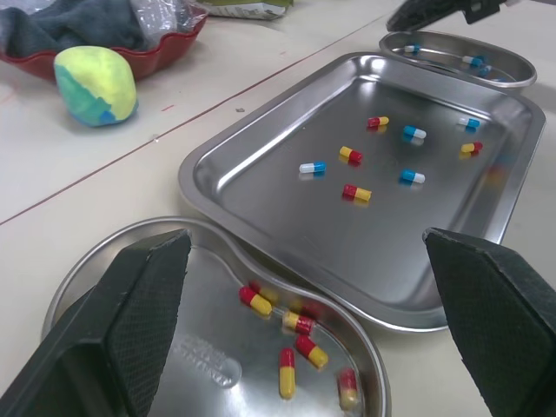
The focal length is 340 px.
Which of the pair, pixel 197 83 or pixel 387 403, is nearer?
pixel 387 403

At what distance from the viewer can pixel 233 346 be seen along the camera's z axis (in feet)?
0.59

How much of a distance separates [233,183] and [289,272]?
104 mm

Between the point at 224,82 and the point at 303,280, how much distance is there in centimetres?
27.6

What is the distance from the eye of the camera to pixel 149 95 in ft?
1.18

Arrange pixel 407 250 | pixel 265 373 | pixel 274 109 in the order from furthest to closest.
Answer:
pixel 274 109
pixel 407 250
pixel 265 373

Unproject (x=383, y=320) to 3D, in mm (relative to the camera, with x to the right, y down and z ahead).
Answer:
(52, 56, 172)

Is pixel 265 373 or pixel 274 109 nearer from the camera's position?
pixel 265 373

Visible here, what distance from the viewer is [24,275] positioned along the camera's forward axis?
20.3 centimetres

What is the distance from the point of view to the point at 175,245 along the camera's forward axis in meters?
0.09

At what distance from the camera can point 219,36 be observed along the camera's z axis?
0.48 meters

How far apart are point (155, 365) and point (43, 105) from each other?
37.0 centimetres

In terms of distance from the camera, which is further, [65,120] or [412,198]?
[65,120]

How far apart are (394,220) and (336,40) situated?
13.25 inches

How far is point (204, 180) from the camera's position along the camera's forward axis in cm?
25.0

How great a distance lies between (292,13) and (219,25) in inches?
5.03

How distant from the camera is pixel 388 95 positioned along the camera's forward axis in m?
0.38

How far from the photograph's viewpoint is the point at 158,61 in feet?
1.21

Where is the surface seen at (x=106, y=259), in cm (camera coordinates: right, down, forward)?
(-10.4, 2.9, 20.2)

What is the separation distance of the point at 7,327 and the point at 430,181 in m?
0.30

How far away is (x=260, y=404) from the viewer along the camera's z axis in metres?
0.16

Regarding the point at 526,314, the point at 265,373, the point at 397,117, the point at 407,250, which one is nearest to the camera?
the point at 526,314

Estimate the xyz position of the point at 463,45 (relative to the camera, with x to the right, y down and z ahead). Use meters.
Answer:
(0.241, -0.217, 0.446)
